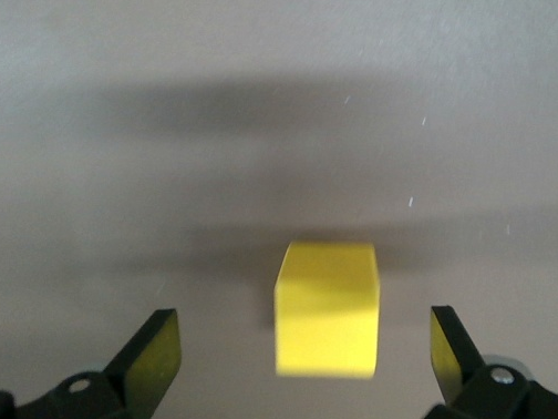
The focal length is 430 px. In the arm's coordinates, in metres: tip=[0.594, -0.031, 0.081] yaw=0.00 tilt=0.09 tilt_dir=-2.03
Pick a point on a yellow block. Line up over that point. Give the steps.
Yellow block: pixel (327, 324)
Where the gripper would land: (320, 233)
Offset right in the image ≈ 0.006 m
Offset up in the image ≈ -0.027 m
Image right, in the arm's axes = (cos(yaw), sin(yaw)) = (cos(0.00), sin(0.00)) = (1.000, 0.000)
Image up, in the arm's axes = (-sin(yaw), cos(yaw)) = (0.000, 1.000)
Move = offset right × image right + offset up × image up = 0.006 × (1.000, 0.000) + (-0.027) × (0.000, 1.000) = (0.006, -0.027) m
Target = tip + move = (0.594, -0.031) + (0.006, -0.027) = (0.600, -0.058) m
Length of the move = √(0.006² + (-0.027)²) = 0.028 m
Already lined up (within 0.02 m)? 0.028 ≥ 0.02, so no
